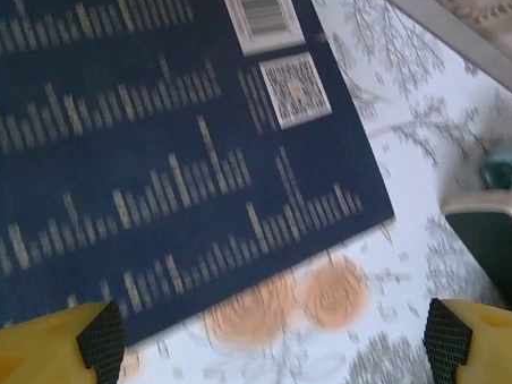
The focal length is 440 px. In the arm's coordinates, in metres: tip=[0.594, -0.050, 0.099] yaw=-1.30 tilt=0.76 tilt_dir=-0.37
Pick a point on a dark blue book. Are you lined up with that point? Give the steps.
Dark blue book: pixel (134, 133)
Going straight down, the gripper lands at: (186, 286)
Error right in the image ≈ -0.017 m
Error up in the image ≈ 0.050 m
Image right, in the arm's axes = (cos(yaw), sin(yaw)) = (cos(-1.30), sin(-1.30)) = (0.267, -0.964)
Image up, in the arm's axes = (-sin(yaw), cos(yaw)) = (0.964, 0.267)
Move = error right · image right + error up · image up = -0.017 · (0.267, -0.964) + 0.050 · (0.964, 0.267) = (0.044, 0.030) m
Target = tip + move = (0.594, -0.050) + (0.044, 0.030) = (0.638, -0.020) m
Distance to move = √(0.044² + 0.030²) = 0.053 m
Lined up (within 0.02 m)? 0.053 ≥ 0.02, so no
